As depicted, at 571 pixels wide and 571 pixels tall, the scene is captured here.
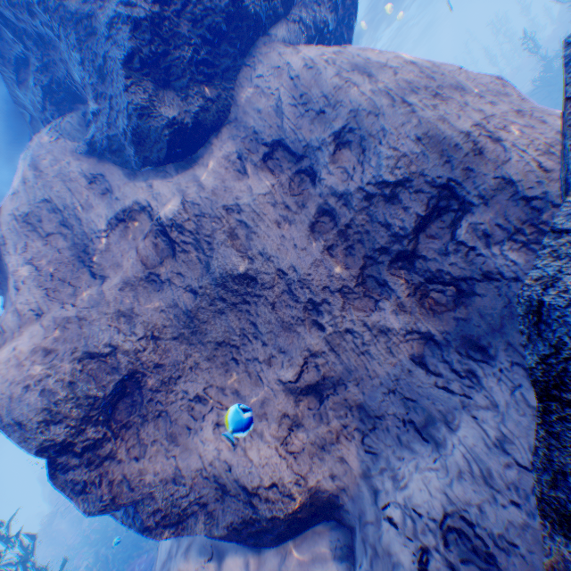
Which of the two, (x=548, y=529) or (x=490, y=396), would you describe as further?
(x=490, y=396)

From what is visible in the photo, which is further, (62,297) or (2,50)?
(2,50)

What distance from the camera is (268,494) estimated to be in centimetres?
370

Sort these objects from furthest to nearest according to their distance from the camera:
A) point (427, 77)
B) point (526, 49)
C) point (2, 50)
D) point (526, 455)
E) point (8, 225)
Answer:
1. point (526, 49)
2. point (2, 50)
3. point (8, 225)
4. point (427, 77)
5. point (526, 455)

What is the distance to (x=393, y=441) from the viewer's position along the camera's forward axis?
157 inches

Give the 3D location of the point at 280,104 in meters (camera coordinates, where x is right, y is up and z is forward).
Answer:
(-0.09, 3.18, 5.03)

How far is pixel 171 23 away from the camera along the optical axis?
4539mm

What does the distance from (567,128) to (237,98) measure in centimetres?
518

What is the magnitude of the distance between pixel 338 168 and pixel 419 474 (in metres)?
4.42

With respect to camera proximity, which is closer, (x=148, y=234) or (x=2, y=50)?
(x=148, y=234)

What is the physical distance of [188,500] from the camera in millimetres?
3875

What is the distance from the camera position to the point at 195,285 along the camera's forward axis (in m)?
4.73

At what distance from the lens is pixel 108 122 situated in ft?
17.3

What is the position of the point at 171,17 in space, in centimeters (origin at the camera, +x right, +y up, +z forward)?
(-180, 425, 453)

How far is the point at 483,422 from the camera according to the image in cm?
358

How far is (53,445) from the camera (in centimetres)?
361

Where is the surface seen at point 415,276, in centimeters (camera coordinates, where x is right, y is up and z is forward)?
(189, 14, 416)

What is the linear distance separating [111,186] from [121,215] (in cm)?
73

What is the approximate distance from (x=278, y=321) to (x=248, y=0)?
5.57 meters

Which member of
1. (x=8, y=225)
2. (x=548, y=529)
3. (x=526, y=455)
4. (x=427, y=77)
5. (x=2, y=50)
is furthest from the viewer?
(x=2, y=50)

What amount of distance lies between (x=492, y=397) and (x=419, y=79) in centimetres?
466

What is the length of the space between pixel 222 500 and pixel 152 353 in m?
2.29

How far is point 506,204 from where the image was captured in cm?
354
